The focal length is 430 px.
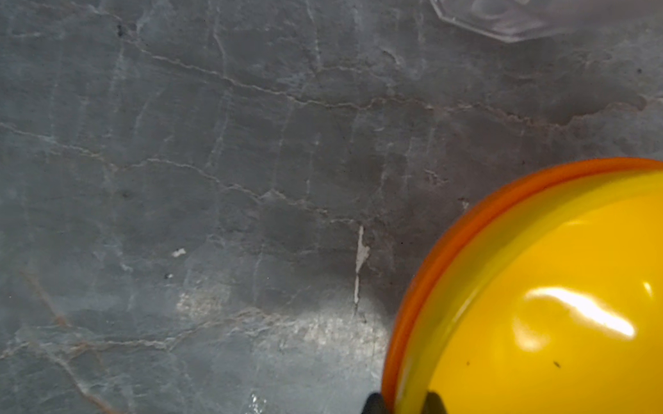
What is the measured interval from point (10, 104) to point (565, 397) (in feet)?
0.629

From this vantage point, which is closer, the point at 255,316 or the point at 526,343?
the point at 526,343

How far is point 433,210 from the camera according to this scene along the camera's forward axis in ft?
0.489

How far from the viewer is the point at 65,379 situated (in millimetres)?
163

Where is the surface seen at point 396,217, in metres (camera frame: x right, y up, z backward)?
(0.024, -0.003, -0.150)

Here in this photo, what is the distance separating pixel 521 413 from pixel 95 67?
0.546 feet

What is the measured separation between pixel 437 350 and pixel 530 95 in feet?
0.326

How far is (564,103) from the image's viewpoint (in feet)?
0.460

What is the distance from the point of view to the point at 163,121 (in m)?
0.147

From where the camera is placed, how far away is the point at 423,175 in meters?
0.147

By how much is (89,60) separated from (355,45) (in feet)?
0.270

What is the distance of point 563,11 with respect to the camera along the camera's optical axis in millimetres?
134

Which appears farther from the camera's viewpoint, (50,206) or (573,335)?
(50,206)

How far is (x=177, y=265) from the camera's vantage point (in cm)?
15.5

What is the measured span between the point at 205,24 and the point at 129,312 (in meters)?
0.092

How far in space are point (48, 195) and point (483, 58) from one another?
0.482 ft

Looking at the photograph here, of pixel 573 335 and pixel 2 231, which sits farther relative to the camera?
pixel 2 231

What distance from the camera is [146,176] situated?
150mm

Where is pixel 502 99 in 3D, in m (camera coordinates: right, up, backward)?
(0.061, 0.035, -0.141)

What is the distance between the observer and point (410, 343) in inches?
3.51

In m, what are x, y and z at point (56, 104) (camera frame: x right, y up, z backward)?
(-0.083, 0.031, -0.147)
